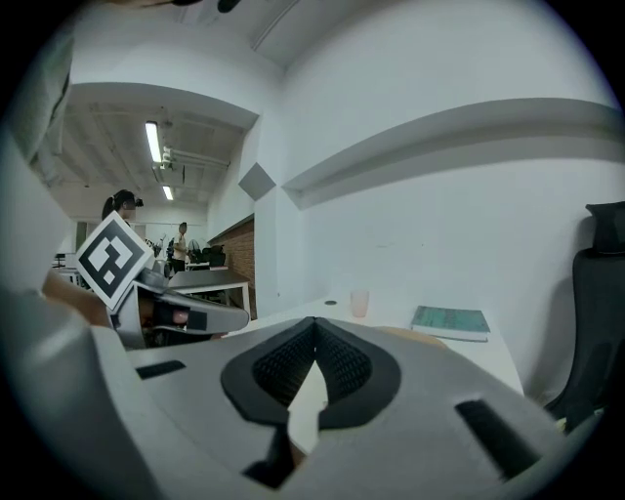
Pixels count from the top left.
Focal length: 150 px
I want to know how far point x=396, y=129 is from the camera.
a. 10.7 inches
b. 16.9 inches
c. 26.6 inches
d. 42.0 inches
b
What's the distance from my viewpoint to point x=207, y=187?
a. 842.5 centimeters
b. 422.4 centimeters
b
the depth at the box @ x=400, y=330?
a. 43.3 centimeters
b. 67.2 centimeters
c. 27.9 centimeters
c
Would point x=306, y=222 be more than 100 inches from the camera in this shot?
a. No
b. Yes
a
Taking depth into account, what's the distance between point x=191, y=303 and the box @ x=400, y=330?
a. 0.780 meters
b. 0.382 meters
b
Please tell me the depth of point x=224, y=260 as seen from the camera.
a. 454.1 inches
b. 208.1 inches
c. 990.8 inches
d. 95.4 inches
d
